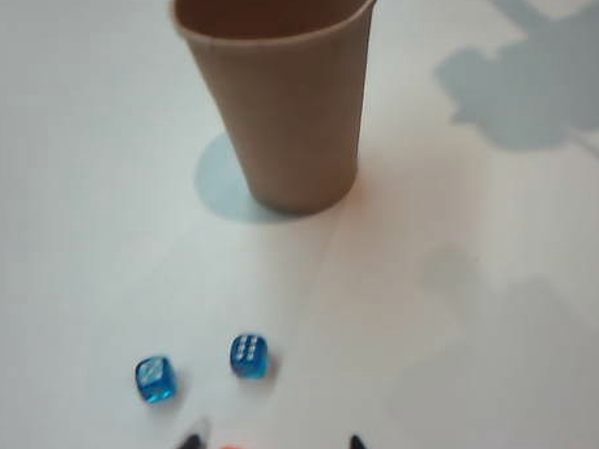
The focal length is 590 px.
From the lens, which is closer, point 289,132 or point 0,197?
point 289,132

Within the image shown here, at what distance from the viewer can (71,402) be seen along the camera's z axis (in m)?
0.22

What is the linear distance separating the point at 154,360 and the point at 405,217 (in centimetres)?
12.1

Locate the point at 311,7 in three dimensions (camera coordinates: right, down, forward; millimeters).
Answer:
(5, -93, 252)

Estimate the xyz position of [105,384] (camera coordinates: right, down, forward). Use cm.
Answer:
(-7.2, 5.9, 22.6)

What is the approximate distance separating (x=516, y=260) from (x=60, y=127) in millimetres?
247

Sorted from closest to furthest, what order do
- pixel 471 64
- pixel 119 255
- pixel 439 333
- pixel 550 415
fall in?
pixel 550 415 → pixel 439 333 → pixel 119 255 → pixel 471 64

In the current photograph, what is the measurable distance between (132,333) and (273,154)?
0.09 m

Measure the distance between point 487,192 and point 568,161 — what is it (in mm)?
44

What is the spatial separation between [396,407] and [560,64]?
21.9cm

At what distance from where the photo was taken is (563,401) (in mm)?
201

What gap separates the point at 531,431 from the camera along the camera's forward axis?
196 millimetres

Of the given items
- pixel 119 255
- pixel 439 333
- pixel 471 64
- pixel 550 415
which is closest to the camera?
pixel 550 415

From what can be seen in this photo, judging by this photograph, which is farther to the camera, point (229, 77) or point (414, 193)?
point (414, 193)

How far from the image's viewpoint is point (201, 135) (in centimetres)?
31.5

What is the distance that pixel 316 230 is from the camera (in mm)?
263

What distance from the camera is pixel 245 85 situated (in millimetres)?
209

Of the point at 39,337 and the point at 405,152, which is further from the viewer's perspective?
the point at 405,152

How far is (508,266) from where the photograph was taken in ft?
0.78

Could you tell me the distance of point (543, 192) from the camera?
10.34 inches

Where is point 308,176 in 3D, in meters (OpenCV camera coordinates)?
(0.004, -0.020, 0.250)

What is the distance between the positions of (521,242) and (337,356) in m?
0.09

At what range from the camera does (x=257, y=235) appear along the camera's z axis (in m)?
0.27
